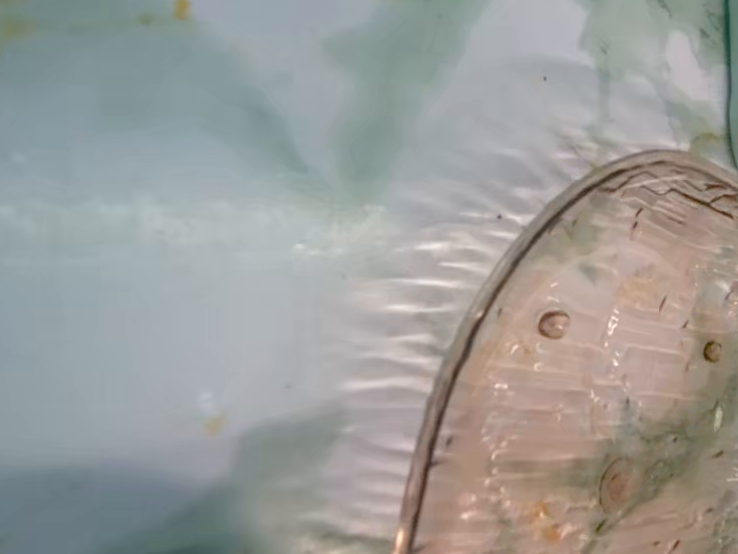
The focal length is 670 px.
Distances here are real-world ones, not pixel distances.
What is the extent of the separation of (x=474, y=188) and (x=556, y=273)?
0.027m

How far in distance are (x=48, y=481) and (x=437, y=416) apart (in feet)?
0.183

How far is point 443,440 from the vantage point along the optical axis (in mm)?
132

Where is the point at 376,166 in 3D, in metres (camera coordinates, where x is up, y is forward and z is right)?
(0.017, 0.118, 0.002)

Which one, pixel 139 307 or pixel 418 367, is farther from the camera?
pixel 418 367

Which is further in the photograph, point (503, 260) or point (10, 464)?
point (503, 260)

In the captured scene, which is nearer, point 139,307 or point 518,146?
point 139,307

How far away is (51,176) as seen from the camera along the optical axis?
99mm

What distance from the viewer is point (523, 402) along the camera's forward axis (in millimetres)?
140

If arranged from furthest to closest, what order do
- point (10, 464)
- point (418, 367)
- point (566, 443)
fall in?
point (566, 443) > point (418, 367) > point (10, 464)

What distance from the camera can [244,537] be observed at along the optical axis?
0.117 metres

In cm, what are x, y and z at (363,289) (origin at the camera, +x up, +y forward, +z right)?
(-0.2, 12.0, 0.0)

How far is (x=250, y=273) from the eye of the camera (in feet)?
0.364

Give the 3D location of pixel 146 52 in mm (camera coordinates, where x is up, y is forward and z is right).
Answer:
(27, 101, -27)

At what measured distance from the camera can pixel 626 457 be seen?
15.9 cm

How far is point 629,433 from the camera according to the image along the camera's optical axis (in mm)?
158

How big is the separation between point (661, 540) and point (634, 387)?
1.75 inches

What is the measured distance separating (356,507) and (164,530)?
0.028 metres

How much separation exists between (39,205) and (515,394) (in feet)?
0.273

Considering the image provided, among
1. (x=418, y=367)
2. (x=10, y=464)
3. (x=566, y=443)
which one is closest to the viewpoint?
(x=10, y=464)

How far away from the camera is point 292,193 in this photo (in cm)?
11.2

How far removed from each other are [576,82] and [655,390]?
0.077m

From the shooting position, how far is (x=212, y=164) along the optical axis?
107 mm
